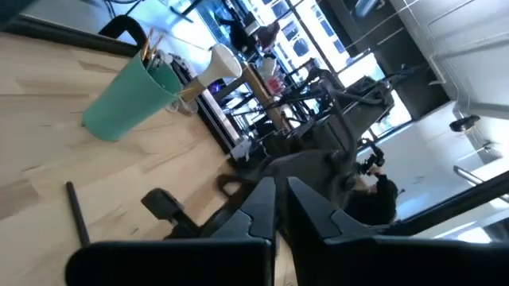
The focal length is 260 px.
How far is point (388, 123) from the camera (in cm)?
438.0
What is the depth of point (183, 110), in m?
0.629
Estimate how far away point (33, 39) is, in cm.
36.8
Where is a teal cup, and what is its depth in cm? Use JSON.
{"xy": [140, 92], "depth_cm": 32.8}
